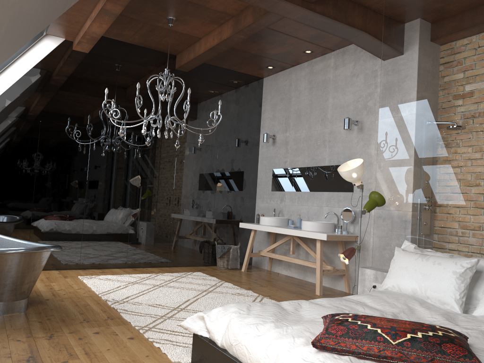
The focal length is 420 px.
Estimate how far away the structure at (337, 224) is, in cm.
562.6
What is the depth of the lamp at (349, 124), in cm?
553.3
